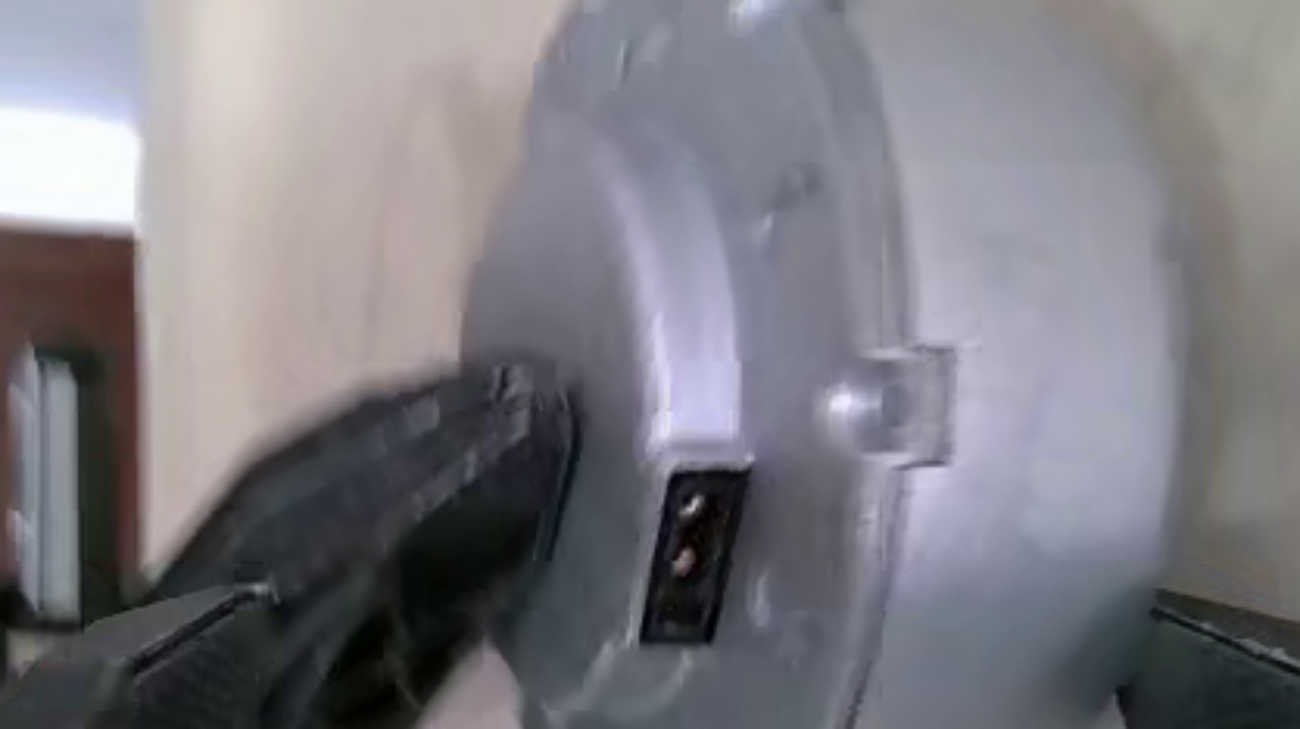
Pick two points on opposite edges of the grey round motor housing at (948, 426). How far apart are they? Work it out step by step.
Physical size ≈ 5.0 cm
Endpoints: (581, 426), (1179, 426)
Size in pixels = 1179 - 581 = 598 px
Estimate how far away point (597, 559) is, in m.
0.113
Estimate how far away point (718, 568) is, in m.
0.103
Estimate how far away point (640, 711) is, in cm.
11.3
